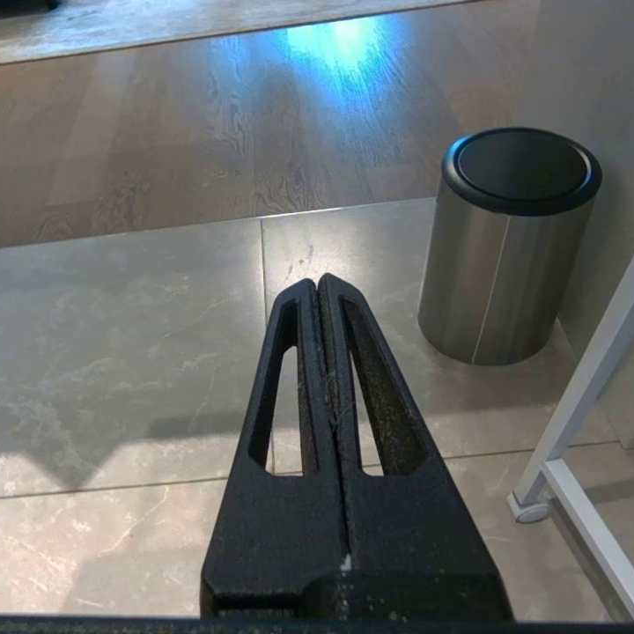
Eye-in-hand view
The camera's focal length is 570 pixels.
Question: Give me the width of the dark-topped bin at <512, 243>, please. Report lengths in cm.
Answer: Roughly 20.6 cm.

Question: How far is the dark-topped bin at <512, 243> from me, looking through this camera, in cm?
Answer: Roughly 74.8 cm from the viewpoint.

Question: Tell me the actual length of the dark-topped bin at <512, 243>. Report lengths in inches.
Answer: Best guess, 14.4 in.

